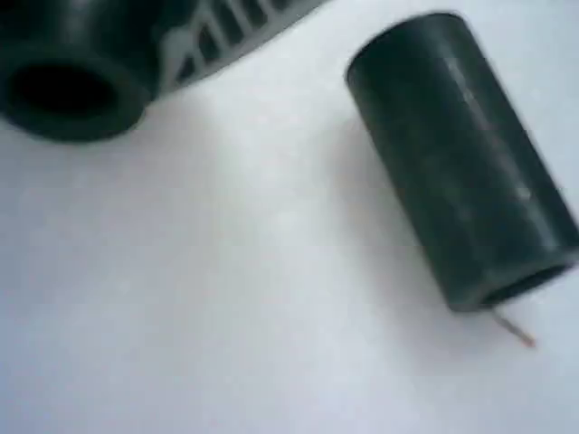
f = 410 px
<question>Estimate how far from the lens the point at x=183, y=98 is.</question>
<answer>Roughly 0.117 m.</answer>
